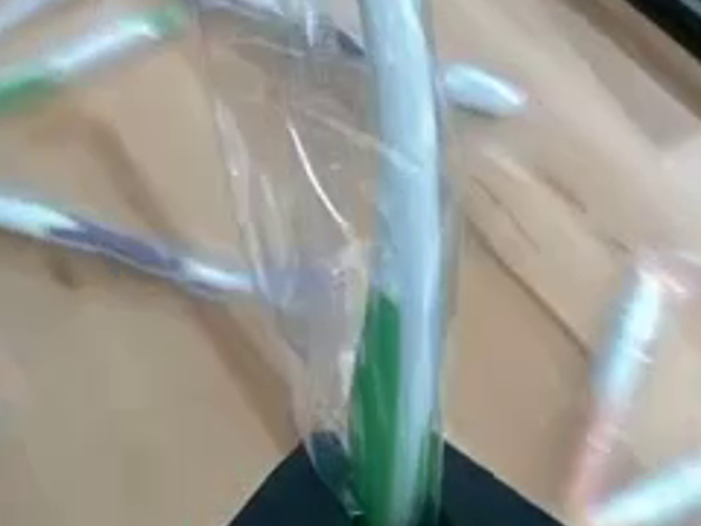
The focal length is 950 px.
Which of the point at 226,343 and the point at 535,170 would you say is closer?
the point at 226,343

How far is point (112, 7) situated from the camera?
467 millimetres

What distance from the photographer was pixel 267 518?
0.080 metres

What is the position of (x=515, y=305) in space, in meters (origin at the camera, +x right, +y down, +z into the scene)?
(0.060, 0.016, 0.353)

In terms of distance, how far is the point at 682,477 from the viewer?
297 mm

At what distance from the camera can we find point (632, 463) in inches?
12.25

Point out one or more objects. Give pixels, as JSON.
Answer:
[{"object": "clear plastic wrapper", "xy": [378, 241]}]

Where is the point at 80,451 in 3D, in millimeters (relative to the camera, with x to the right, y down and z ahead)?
(-95, 66, 329)

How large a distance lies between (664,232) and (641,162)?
1.39 inches

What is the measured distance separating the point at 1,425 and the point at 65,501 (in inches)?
1.63

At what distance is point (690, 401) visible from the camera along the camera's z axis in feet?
1.069

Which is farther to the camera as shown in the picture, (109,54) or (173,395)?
(109,54)

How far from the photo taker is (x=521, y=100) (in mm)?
411

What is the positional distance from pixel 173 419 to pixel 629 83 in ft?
0.775

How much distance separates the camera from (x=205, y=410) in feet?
1.100

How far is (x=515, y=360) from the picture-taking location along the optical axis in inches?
13.39

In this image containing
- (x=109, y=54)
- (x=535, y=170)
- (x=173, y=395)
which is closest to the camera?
(x=173, y=395)

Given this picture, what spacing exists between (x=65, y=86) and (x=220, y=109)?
83mm
